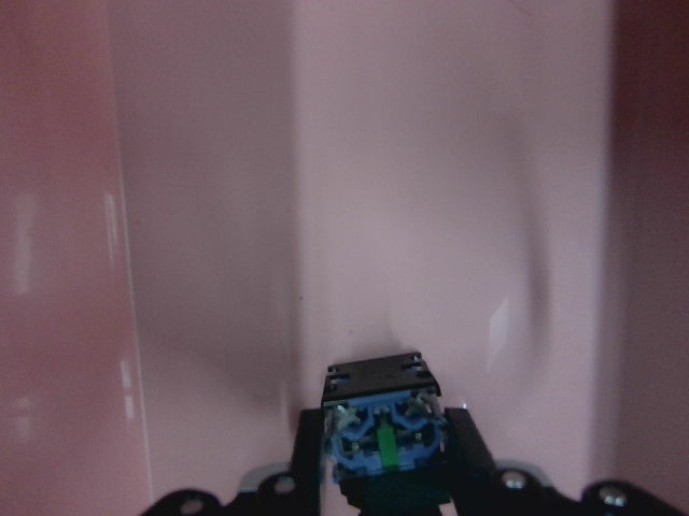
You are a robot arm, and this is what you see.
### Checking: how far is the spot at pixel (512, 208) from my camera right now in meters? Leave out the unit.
0.158

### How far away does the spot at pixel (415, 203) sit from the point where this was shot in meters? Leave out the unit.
0.160

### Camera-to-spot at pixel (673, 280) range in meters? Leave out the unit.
0.159

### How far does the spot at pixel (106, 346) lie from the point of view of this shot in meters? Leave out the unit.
0.168

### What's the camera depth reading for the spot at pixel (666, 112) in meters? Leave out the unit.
0.152

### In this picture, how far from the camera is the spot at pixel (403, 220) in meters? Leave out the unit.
0.161

